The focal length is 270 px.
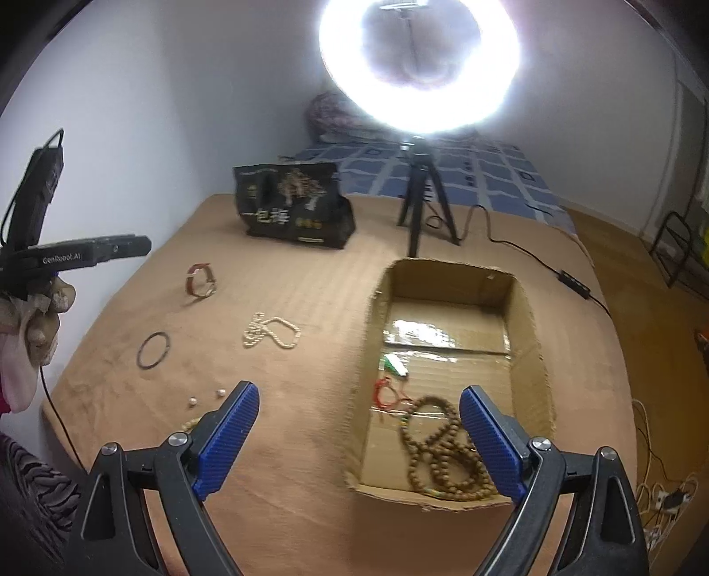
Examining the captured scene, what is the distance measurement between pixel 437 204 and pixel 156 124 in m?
0.723

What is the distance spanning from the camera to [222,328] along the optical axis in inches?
14.16

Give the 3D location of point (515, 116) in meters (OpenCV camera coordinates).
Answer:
(0.883, -1.063, 1.036)

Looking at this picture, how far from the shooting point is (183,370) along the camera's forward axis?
0.314 metres

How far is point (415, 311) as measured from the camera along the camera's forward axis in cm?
34.5

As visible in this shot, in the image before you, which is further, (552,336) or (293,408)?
(552,336)

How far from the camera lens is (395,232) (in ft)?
1.616

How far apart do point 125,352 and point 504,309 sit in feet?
1.957

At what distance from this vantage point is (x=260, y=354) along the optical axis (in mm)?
325

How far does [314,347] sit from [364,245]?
0.220 m

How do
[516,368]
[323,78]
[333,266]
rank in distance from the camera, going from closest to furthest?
[516,368], [333,266], [323,78]

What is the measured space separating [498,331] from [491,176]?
2.243ft

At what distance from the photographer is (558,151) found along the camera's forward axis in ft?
3.505

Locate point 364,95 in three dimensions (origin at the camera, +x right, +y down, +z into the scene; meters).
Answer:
(0.011, -0.297, 0.297)

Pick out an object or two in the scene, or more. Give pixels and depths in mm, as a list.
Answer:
- cardboard box (527, 310): 262 mm

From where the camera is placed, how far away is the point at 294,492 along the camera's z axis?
213mm

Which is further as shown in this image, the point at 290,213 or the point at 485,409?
the point at 290,213

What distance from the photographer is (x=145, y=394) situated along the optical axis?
287 millimetres
